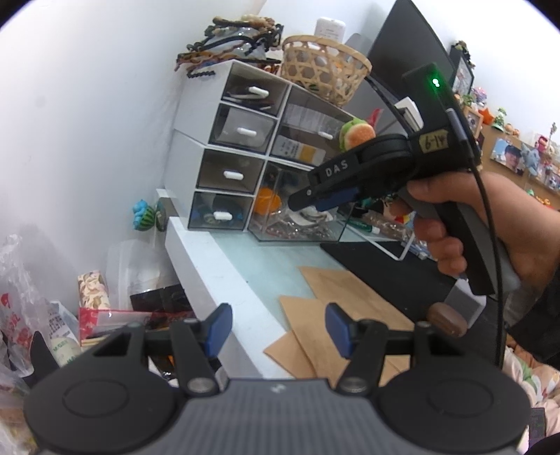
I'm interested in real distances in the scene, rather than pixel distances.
The direct distance between the point at column 259, row 252 and the point at column 405, row 152 works out to eighteen centimetres.
Ranking the point at column 425, row 225 and the point at column 192, row 260 by depth, the farther comes out as the point at column 192, row 260.
Comparing the point at column 193, row 217 and the point at column 405, row 152, the more distant object is the point at column 193, row 217.
Between the point at column 138, row 133 and the point at column 338, row 66, the greater distance from the camera belongs to the point at column 138, row 133.
The camera is separated from the point at column 259, row 252 by twenty-seven centimetres.
A straight line from the point at column 425, row 225 to the point at column 192, row 260 would be nineteen centimetres long.
